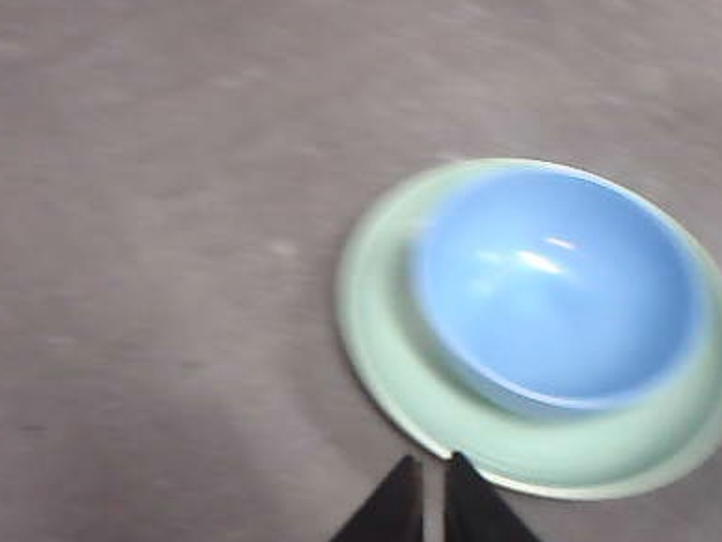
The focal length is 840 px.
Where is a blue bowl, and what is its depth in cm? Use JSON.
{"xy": [559, 289], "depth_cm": 45.3}
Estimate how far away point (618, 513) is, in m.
0.389
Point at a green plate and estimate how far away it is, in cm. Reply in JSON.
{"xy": [637, 447], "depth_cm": 40.6}
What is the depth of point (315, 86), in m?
0.543
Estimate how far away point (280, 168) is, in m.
0.496
